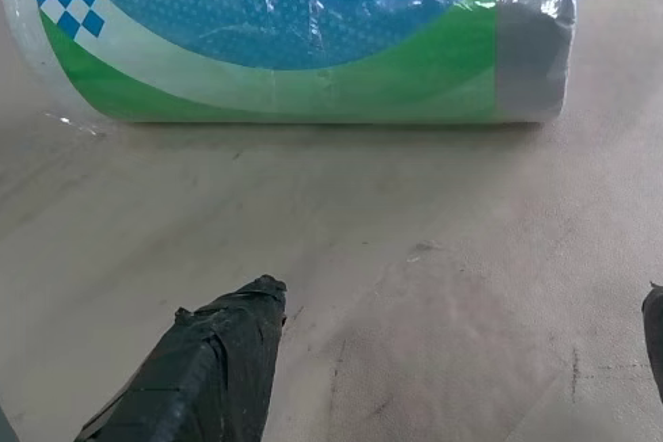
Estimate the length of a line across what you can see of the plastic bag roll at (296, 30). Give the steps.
Actual span ≈ 16.3 cm
Opposite edges: (12, 30), (574, 30)
Apparent span = 574 - 12 = 562 px
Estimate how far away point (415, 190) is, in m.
0.154
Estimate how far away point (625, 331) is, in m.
0.120
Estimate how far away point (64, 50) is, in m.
0.158
